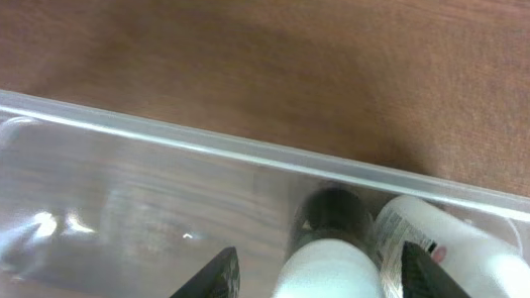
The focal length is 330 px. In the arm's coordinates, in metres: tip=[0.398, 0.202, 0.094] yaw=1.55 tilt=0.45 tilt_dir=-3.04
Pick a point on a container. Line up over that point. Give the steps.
Container: at (124, 193)
Going straight down, the gripper lands at: (306, 265)
Offset right in the image ≈ -0.123 m
Offset up in the image ≈ 0.004 m
Image right, in the arm's axes = (cos(yaw), sin(yaw)) = (cos(1.55), sin(1.55)) = (0.021, 1.000)
Image up, in the arm's axes = (-sin(yaw), cos(yaw)) = (-1.000, 0.021)
Move = offset right · image right + offset up · image up = -0.123 · (0.021, 1.000) + 0.004 · (-1.000, 0.021) = (-0.007, -0.123) m
Goal = tip + move = (0.398, 0.202) + (-0.007, -0.123) = (0.391, 0.079) m
Distance to move = √((-0.007)² + (-0.123)²) = 0.123 m
Lined up already (within 0.02 m)? 0.123 ≥ 0.02, so no
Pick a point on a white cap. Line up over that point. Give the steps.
White cap: at (328, 293)
Going straight down, the gripper lands at: (306, 265)
Offset right in the image ≈ 0.006 m
Offset up in the image ≈ -0.002 m
Image right, in the arm's axes = (cos(yaw), sin(yaw)) = (cos(1.55), sin(1.55)) = (0.021, 1.000)
Image up, in the arm's axes = (-sin(yaw), cos(yaw)) = (-1.000, 0.021)
Move = offset right · image right + offset up · image up = 0.006 · (0.021, 1.000) + (-0.002) · (-1.000, 0.021) = (0.002, 0.006) m
Goal = tip + move = (0.398, 0.202) + (0.002, 0.006) = (0.400, 0.208) m
Distance to move = √(0.002² + 0.006²) = 0.006 m
Lined up already (within 0.02 m)? 0.006 < 0.02, so yes
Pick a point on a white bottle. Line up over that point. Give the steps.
White bottle: at (477, 258)
Going straight down, the gripper lands at: (306, 265)
Offset right in the image ≈ 0.050 m
Offset up in the image ≈ 0.002 m
Image right, in the arm's axes = (cos(yaw), sin(yaw)) = (cos(1.55), sin(1.55)) = (0.021, 1.000)
Image up, in the arm's axes = (-sin(yaw), cos(yaw)) = (-1.000, 0.021)
Move = offset right · image right + offset up · image up = 0.050 · (0.021, 1.000) + 0.002 · (-1.000, 0.021) = (-0.001, 0.050) m
Goal = tip + move = (0.398, 0.202) + (-0.001, 0.050) = (0.397, 0.252) m
Distance to move = √((-0.001)² + 0.050²) = 0.050 m
Lined up already (within 0.02 m)? 0.050 ≥ 0.02, so no
